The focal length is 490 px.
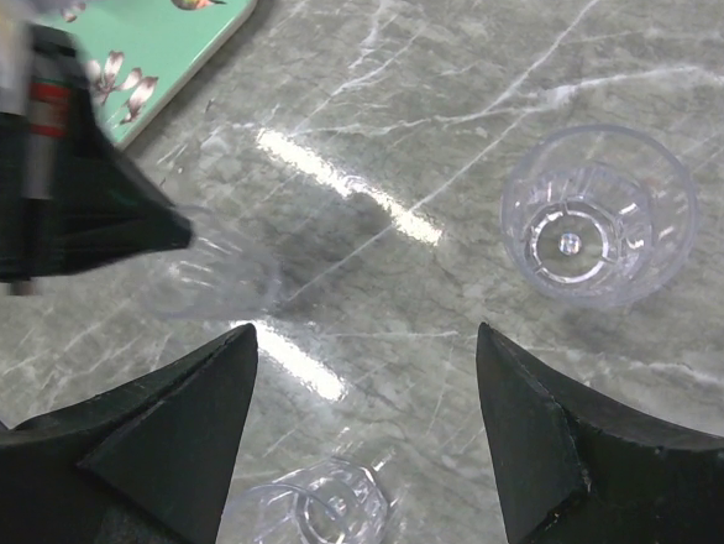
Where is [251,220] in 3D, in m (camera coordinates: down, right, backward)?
(-0.038, -0.081, -0.363)

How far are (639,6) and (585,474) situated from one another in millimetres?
343

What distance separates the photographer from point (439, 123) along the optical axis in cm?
33.2

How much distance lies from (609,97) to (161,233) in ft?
0.94

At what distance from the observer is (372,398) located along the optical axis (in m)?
0.32

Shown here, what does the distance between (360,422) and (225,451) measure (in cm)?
21.1

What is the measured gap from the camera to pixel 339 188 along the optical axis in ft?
1.14

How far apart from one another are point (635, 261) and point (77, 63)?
30.2 cm

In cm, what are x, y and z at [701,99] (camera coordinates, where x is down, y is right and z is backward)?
(-10.5, 20.7, -28.7)

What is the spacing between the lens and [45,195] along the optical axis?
203mm

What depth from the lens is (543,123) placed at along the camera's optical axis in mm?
312

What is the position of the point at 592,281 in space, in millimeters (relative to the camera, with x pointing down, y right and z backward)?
(6, 142, -292)

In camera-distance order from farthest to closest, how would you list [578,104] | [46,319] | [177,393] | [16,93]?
[46,319] → [578,104] → [16,93] → [177,393]

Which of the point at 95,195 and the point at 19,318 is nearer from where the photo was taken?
the point at 95,195

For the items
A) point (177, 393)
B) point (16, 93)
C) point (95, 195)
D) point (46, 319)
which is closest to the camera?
point (177, 393)

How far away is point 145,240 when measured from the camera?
0.892 ft

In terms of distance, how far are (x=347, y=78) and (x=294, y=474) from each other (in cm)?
28.2

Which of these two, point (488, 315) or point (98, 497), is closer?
point (98, 497)

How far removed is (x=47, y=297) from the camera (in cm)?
40.8

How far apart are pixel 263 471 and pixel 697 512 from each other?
1.074 feet

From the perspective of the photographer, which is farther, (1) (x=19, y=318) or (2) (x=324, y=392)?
(1) (x=19, y=318)

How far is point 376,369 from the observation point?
0.32m

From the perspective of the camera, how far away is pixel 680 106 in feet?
0.95
